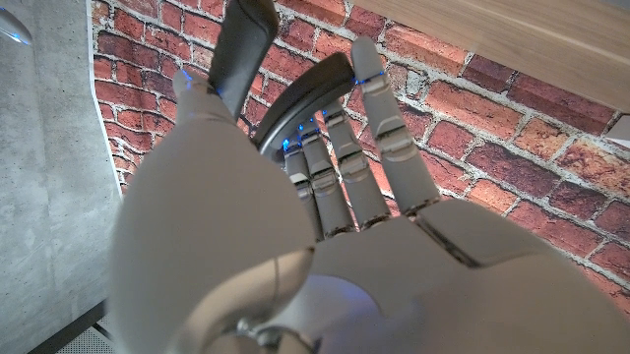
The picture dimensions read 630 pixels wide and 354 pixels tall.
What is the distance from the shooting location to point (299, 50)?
0.554 meters

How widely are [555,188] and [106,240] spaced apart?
1.653 meters

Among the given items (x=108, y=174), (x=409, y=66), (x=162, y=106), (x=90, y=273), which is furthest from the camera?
(x=90, y=273)

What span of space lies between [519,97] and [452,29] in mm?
203

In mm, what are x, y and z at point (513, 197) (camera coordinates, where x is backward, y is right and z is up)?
(-501, 465, -30)

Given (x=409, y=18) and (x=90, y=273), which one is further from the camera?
(x=90, y=273)

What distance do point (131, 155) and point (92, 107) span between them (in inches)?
7.62

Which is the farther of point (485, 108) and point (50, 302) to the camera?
point (50, 302)

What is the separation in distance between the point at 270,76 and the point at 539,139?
2.065 ft

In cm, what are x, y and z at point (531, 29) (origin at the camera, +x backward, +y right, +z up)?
(-31.1, 31.3, 20.1)

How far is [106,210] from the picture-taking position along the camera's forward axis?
1003 mm

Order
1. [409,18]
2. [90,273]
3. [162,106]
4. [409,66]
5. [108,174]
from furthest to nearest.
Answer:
[90,273]
[108,174]
[162,106]
[409,66]
[409,18]

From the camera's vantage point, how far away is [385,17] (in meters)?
0.490

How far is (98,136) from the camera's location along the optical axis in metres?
0.851

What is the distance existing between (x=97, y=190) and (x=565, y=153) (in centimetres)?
152.0

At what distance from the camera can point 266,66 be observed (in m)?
0.588

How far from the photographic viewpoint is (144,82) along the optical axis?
77.8cm

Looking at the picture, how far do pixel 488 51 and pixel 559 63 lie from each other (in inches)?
4.16

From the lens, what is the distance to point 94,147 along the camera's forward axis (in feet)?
2.814

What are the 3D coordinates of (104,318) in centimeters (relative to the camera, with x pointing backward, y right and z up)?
(-115.1, -107.8, -65.4)

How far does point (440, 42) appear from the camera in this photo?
0.471 meters

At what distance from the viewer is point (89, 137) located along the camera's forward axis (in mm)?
824
